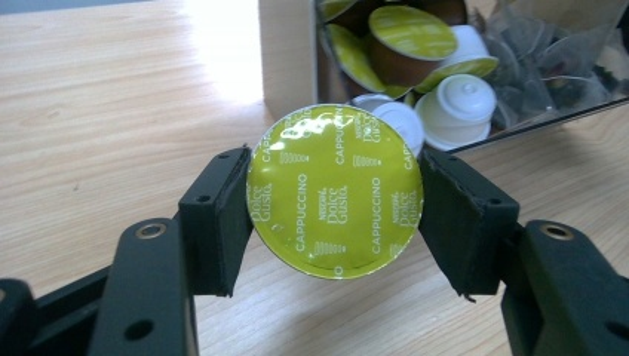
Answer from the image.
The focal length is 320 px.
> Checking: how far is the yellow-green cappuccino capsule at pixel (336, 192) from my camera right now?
3.4 inches
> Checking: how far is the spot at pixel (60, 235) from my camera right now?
7.9 inches
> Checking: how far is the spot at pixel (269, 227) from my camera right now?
3.3 inches
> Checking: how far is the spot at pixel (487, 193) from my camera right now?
2.9 inches
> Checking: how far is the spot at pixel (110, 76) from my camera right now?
11.9 inches
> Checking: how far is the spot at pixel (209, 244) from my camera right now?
2.9 inches
